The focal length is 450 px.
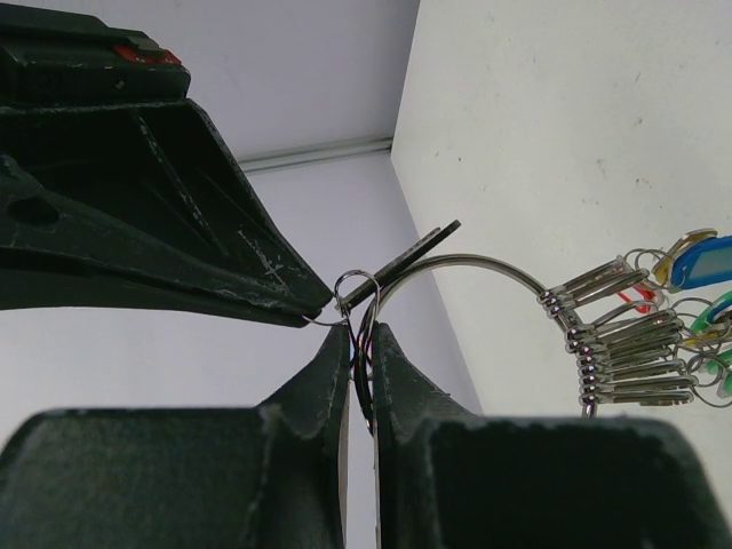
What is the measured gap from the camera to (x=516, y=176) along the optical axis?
0.489m

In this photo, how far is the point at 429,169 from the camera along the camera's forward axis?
0.729 m

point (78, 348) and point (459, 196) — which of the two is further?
point (78, 348)

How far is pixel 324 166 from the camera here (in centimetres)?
93.5

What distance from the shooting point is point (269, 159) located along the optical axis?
0.911 m

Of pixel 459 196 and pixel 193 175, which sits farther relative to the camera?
pixel 459 196

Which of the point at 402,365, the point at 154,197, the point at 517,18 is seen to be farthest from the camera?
the point at 517,18

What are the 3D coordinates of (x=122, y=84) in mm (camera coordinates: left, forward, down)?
(69, 125, -55)

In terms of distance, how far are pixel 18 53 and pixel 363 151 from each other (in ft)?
2.859

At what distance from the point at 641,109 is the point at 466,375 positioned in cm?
53.3

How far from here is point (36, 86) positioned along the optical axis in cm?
10.8

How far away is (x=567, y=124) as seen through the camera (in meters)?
0.392

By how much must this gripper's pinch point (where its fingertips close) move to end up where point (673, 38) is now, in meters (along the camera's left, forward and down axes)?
(-0.195, 0.133, -0.171)

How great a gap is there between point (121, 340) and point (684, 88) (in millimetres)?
820

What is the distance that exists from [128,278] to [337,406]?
0.073 m

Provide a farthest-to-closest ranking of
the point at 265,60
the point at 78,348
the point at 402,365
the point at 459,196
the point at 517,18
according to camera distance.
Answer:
1. the point at 78,348
2. the point at 265,60
3. the point at 459,196
4. the point at 517,18
5. the point at 402,365

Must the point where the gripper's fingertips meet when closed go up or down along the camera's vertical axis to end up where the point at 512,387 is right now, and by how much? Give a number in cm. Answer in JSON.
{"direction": "down", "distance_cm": 12.8}

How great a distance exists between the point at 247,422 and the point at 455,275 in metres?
0.701

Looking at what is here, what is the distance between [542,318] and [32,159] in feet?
1.586

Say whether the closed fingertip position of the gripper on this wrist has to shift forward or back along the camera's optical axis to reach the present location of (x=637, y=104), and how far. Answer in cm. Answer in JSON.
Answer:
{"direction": "forward", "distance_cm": 16.8}

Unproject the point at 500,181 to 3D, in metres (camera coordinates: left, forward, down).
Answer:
(-0.156, 0.523, -0.114)

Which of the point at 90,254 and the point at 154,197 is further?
the point at 154,197

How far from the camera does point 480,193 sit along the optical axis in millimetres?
577

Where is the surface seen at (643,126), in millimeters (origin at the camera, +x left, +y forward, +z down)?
(-198, 317, -109)

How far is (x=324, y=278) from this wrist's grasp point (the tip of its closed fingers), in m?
0.691

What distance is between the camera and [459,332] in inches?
30.16

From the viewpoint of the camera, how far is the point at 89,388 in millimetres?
731
